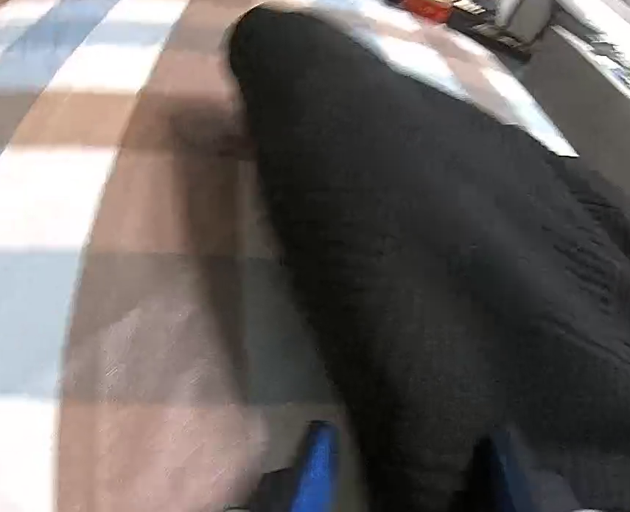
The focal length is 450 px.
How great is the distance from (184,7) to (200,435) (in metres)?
0.383

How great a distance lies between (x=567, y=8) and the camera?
228.4 cm

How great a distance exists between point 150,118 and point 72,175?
63 mm

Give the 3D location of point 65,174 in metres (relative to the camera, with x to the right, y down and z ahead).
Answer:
(-0.128, -0.044, 0.203)

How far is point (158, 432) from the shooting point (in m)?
0.137

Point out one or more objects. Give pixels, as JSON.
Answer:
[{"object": "black knit garment", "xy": [461, 258]}]

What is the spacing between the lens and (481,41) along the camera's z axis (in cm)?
96.7

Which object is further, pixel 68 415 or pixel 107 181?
pixel 107 181

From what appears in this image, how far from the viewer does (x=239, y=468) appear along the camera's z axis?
136 mm

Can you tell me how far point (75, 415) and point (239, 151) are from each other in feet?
0.528

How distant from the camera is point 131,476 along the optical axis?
0.409 feet

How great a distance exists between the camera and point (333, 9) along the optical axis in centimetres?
46.6

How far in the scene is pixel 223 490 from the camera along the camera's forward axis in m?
0.129

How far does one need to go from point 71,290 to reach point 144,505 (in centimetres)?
8.8

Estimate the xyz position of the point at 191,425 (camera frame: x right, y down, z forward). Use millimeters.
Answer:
(-43, 54, 142)

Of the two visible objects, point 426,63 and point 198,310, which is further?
point 426,63

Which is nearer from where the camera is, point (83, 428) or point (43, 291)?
point (83, 428)

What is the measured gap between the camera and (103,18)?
0.339 meters
